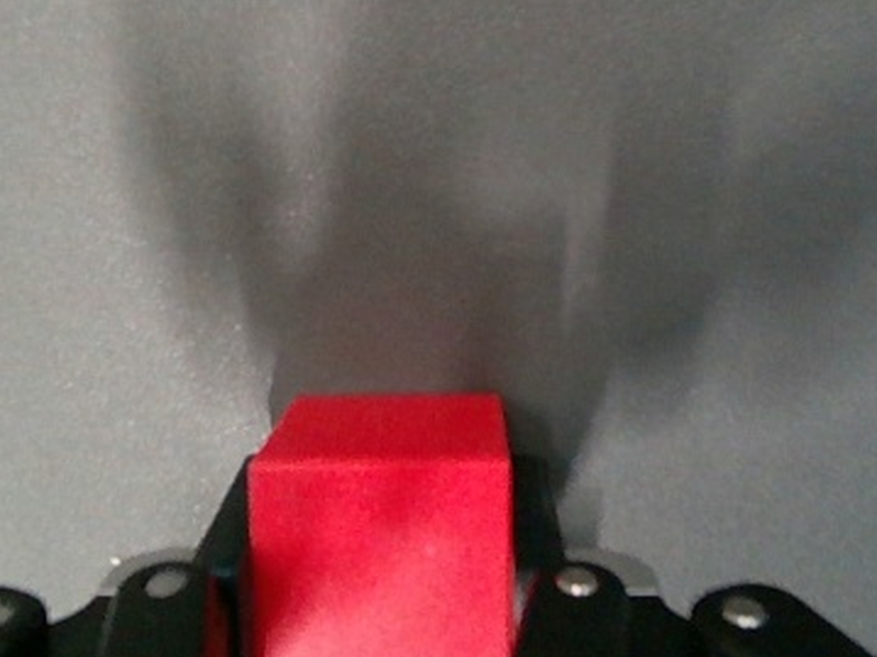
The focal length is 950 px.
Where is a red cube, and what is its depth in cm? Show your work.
Position in the image: (384, 562)
Endpoints: (253, 558), (512, 555)
Size in the image = √((512 - 253)² + (558 - 555)²) = 259 px
Physical size ≈ 3.5 cm
Depth = focal length × physical size / size in the image = 950 × 3.5 / 259 = 12.8 cm
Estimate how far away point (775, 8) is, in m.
0.130
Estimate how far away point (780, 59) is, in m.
0.132
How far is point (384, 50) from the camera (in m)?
0.134
